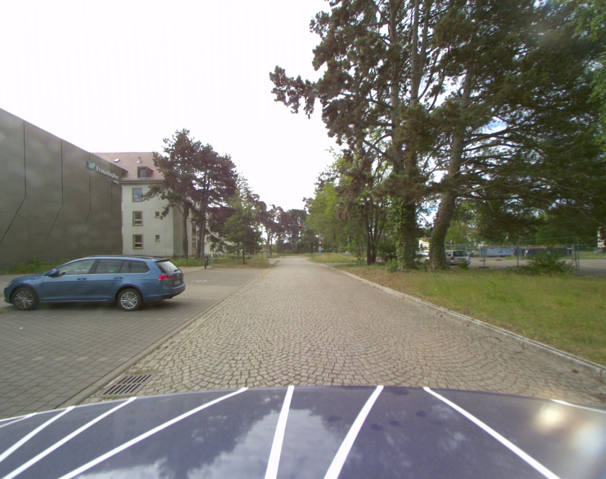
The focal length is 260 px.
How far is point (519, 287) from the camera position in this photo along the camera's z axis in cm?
885

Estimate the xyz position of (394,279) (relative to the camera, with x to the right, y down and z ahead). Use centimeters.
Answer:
(431, 194, 1269)

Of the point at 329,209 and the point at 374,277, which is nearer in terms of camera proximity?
the point at 374,277

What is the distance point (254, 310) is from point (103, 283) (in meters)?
4.04

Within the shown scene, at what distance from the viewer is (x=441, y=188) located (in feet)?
35.6

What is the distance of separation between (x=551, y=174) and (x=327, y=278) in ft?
35.4

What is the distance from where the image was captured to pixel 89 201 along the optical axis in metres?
22.0

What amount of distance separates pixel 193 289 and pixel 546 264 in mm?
16938

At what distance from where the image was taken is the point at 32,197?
1700 centimetres

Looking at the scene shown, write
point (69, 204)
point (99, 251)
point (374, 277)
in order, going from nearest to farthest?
point (374, 277) → point (69, 204) → point (99, 251)

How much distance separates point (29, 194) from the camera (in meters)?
16.8

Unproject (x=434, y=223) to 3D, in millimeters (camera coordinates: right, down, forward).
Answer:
(8595, -1012, 17820)

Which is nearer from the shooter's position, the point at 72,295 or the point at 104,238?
the point at 72,295

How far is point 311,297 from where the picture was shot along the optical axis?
9383 mm

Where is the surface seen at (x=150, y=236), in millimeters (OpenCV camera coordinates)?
(-22498, -316, 37833)

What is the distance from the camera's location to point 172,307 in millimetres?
8030

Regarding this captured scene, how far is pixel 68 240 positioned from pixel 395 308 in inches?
951

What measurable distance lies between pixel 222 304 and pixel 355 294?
4977 mm

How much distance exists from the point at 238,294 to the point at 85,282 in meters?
5.26

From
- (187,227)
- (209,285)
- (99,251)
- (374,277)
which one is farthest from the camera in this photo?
(187,227)

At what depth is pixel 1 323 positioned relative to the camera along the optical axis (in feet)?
19.2

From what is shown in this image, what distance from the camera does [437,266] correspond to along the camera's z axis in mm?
14685

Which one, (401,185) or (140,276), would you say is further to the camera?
(401,185)
